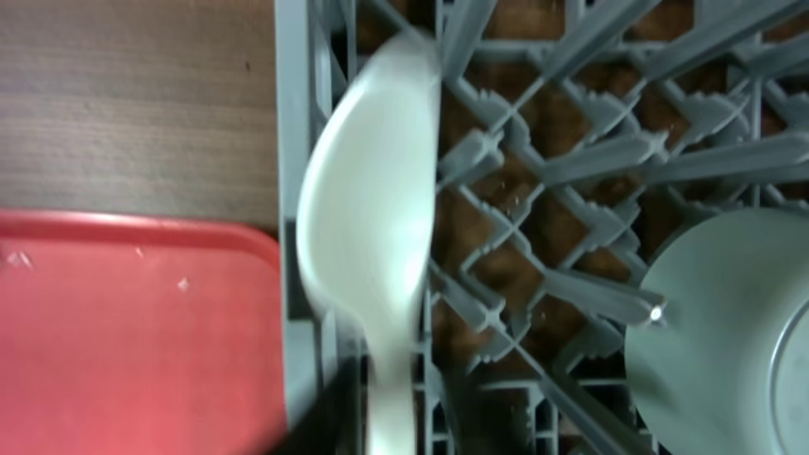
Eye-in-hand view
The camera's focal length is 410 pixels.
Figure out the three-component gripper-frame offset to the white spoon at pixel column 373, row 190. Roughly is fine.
Left: 1 centimeter, then up: 3 centimeters, then forward: 4 centimeters
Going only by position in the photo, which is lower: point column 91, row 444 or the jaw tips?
Point column 91, row 444
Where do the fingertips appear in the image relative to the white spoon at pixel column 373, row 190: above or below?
Below
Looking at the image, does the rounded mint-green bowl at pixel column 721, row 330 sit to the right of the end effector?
Yes
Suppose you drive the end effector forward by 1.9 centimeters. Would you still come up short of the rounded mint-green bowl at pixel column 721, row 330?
Yes
